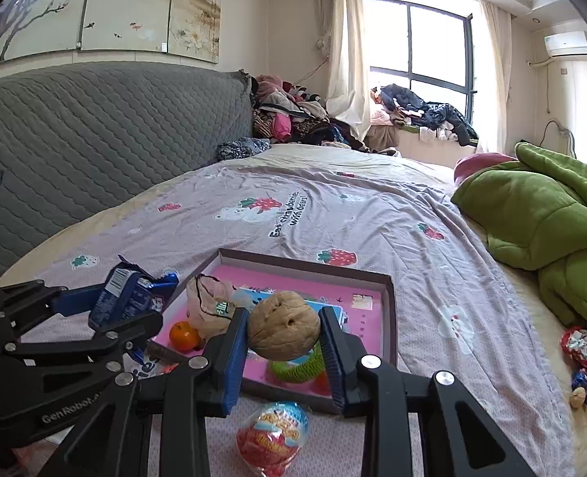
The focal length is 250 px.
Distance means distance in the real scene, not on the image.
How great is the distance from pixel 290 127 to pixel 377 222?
1.50 metres

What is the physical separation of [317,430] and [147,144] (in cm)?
108.0

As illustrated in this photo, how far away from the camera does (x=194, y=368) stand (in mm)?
67

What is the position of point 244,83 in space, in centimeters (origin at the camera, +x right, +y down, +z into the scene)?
(-35.9, -117.9, 162.4)

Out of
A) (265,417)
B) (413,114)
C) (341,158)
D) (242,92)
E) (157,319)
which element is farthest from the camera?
(413,114)

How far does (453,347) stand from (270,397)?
243mm

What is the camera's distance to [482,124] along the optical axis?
6.998 feet

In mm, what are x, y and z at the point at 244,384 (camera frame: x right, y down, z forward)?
(-49, 146, 219)

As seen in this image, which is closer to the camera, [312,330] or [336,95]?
[312,330]

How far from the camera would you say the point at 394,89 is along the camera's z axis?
8.236 feet

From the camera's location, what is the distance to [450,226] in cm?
57.6

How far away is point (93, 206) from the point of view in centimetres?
63.9

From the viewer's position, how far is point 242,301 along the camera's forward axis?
302mm

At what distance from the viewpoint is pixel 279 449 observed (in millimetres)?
141

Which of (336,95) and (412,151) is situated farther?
(412,151)

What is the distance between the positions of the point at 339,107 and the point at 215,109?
52.80 inches

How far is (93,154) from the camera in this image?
0.62 meters
